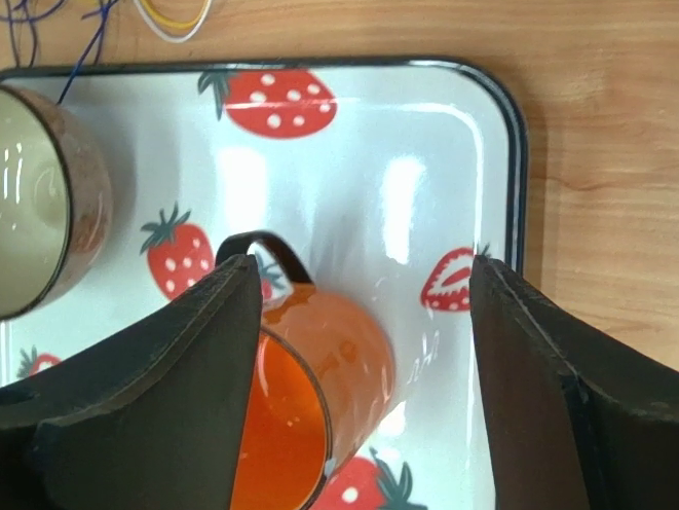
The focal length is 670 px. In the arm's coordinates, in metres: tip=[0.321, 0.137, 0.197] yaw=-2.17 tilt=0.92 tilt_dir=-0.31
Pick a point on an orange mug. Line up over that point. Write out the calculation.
Orange mug: at (326, 374)
Going straight down, the gripper lands at: (497, 223)
Offset right in the image ≈ -0.057 m
Offset up in the image ≈ -0.058 m
Image right, in the arm's axes = (cos(yaw), sin(yaw)) = (cos(-2.17), sin(-2.17)) = (-0.564, -0.826)
Image up, in the arm's axes = (-sin(yaw), cos(yaw)) = (0.826, -0.564)
Move = offset right × image right + offset up × image up = -0.057 × (-0.564, -0.826) + (-0.058) × (0.826, -0.564) = (-0.016, 0.080) m
New position = tip + move = (0.321, 0.137) + (-0.016, 0.080) = (0.305, 0.217) m
Distance to move = √((-0.016)² + 0.080²) = 0.082 m
Lined up already (within 0.02 m)? 0.082 ≥ 0.02, so no
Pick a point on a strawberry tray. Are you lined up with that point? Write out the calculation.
Strawberry tray: at (376, 167)
Going straight down, the gripper lands at: (497, 223)
Offset right in the image ≈ -0.062 m
Offset up in the image ≈ 0.027 m
Image right, in the arm's axes = (cos(yaw), sin(yaw)) = (cos(-2.17), sin(-2.17)) = (-0.564, -0.826)
Image up, in the arm's axes = (-sin(yaw), cos(yaw)) = (0.826, -0.564)
Move = offset right × image right + offset up × image up = -0.062 × (-0.564, -0.826) + 0.027 × (0.826, -0.564) = (0.057, 0.036) m
New position = tip + move = (0.321, 0.137) + (0.057, 0.036) = (0.378, 0.173) m
Distance to move = √(0.057² + 0.036²) = 0.067 m
Lined up (within 0.02 m)? 0.067 ≥ 0.02, so no
